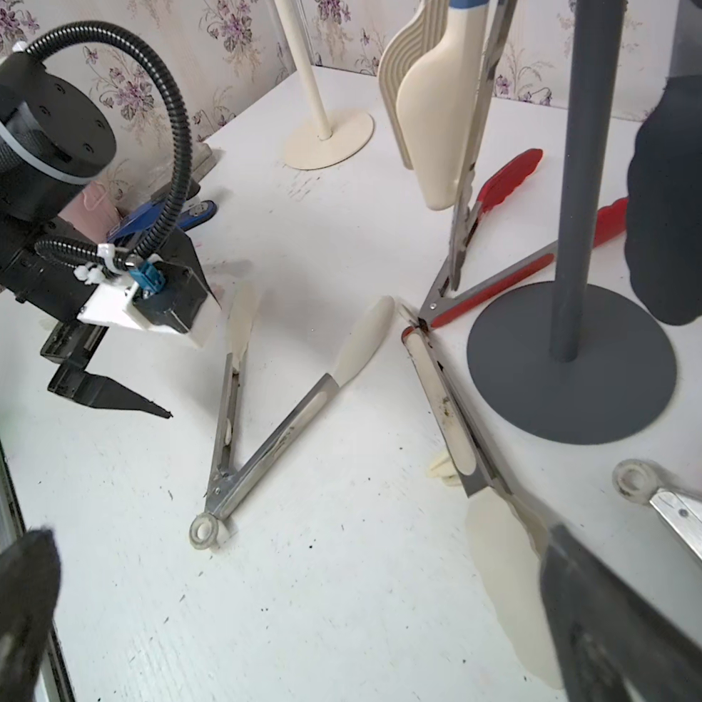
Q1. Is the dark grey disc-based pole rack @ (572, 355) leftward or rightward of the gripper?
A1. right

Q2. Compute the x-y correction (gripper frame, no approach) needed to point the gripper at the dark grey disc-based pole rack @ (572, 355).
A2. right 21 centimetres, then down 12 centimetres

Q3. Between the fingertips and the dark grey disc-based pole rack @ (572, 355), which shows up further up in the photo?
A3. the dark grey disc-based pole rack @ (572, 355)

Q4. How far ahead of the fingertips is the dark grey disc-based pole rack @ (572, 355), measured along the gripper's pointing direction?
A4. 24 centimetres

